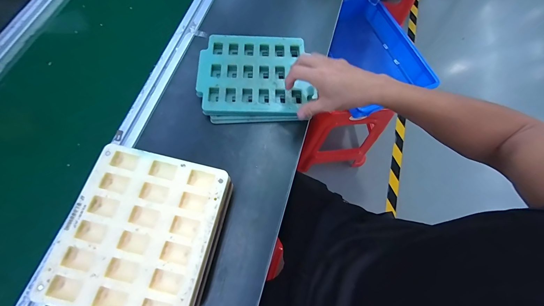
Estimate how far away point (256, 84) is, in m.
0.47
